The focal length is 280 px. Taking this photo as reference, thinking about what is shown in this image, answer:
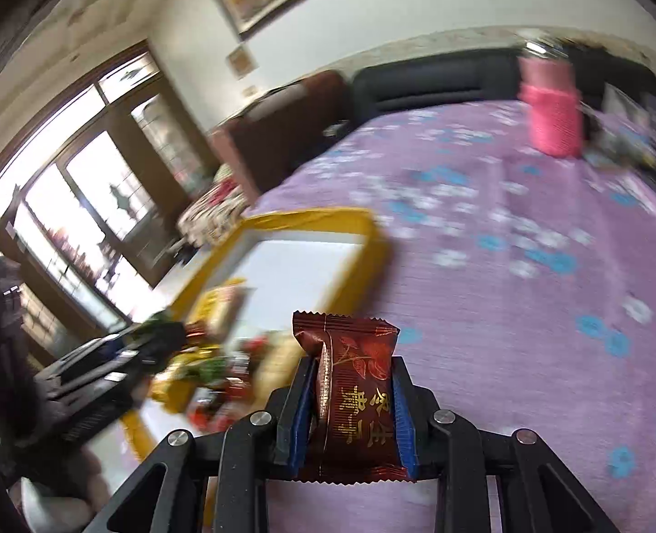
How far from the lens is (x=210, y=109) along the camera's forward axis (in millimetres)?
2595

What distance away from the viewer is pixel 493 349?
160mm

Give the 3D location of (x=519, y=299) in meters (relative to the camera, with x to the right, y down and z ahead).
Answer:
(0.144, 0.022, 0.175)

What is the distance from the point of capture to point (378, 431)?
86 millimetres

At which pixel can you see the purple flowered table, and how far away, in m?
(547, 343), 0.142 m

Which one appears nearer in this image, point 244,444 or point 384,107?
point 244,444

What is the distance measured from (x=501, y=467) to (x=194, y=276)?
1.222 ft

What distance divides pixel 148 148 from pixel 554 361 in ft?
11.144

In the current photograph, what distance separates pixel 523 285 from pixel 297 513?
235mm

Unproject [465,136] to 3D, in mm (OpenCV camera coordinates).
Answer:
(231, -231, 408)

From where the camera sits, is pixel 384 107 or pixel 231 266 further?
pixel 384 107

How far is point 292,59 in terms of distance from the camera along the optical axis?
5.577 ft

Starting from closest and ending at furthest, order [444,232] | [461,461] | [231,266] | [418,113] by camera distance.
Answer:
1. [461,461]
2. [444,232]
3. [231,266]
4. [418,113]

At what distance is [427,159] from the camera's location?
0.389 metres

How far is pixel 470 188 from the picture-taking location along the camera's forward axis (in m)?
0.287

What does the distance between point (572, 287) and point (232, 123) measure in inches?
54.95

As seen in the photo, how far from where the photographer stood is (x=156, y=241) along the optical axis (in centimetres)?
271.7

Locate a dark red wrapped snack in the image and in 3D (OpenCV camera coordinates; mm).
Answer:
[353,394], at (9, 47, 95)

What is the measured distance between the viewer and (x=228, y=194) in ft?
6.853
